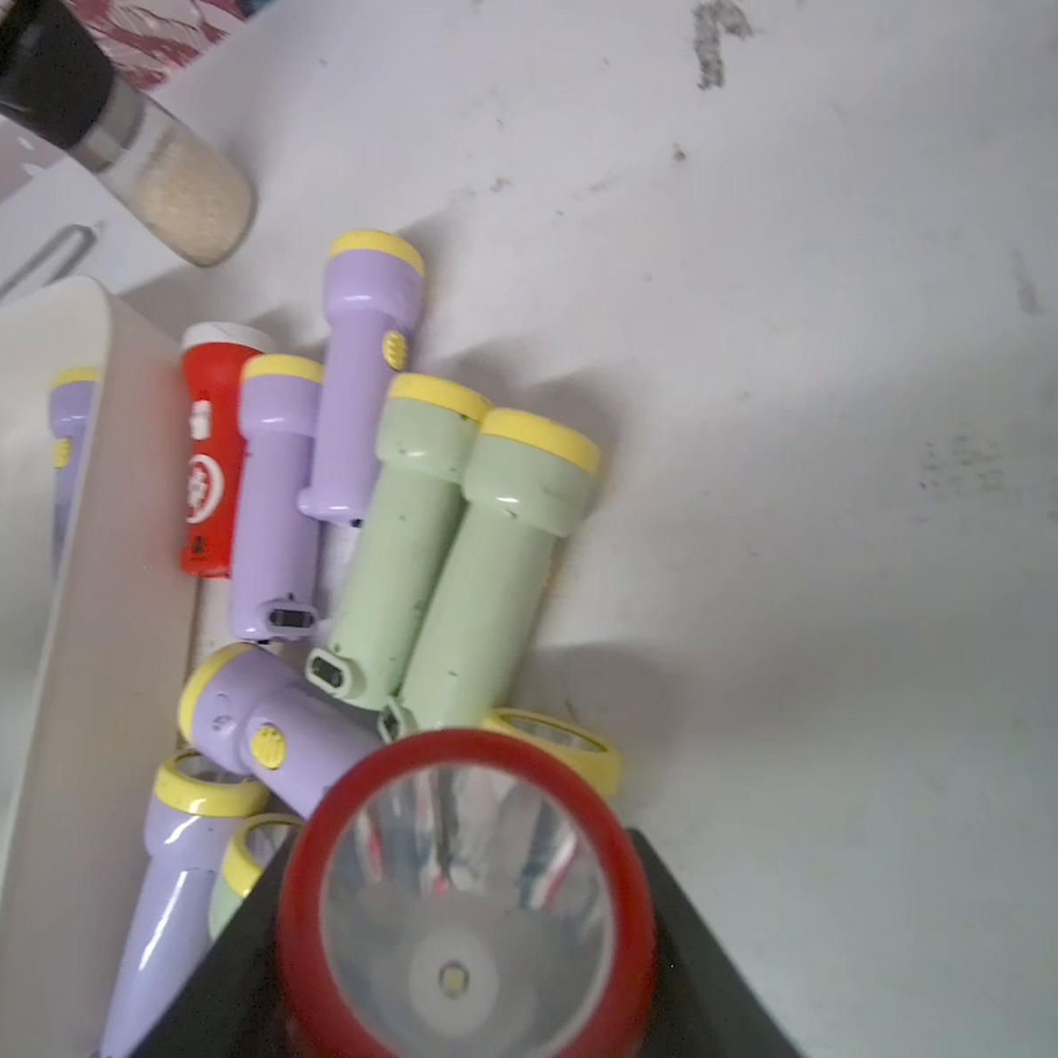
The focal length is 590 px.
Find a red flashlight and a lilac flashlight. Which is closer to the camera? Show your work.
Red flashlight: pixel (218, 346), depth ≈ 28.9 cm
Lilac flashlight: pixel (376, 270), depth ≈ 25.8 cm
Depths: 25.8 < 28.9
Closer to the camera: lilac flashlight
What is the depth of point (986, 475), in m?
0.177
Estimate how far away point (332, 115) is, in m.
0.366
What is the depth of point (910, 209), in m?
0.204
